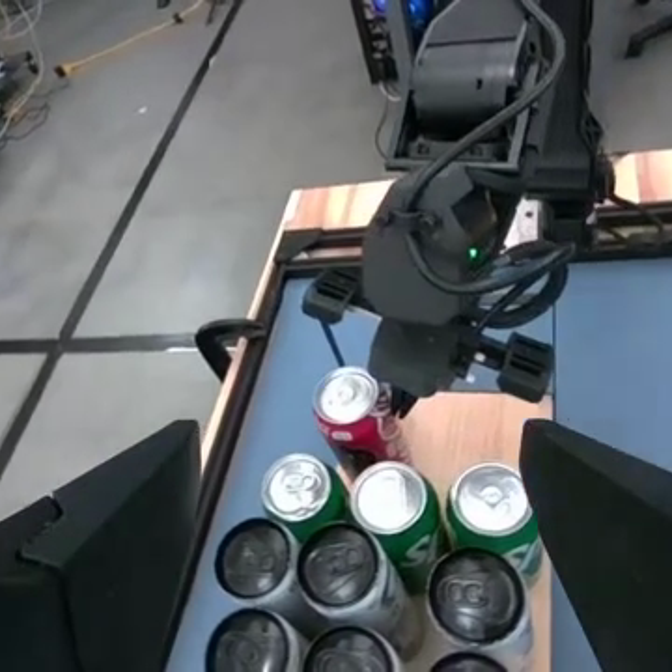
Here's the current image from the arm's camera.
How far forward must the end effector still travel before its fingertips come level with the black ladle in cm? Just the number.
no black ladle in this image
Point to a red can, then give the depth in cm.
(350,415), 48.9 centimeters
